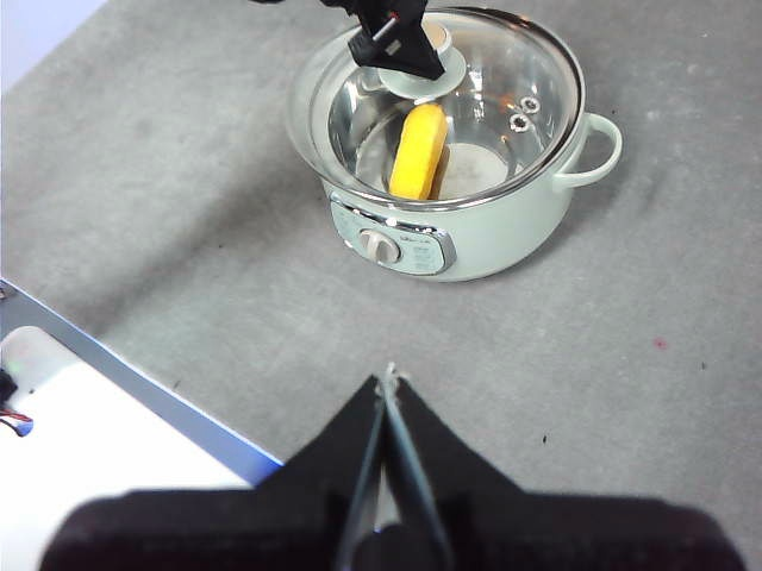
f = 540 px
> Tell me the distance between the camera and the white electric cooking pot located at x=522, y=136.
51.6 centimetres.
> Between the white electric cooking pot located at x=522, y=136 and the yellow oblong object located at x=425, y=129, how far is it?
9.3 centimetres.
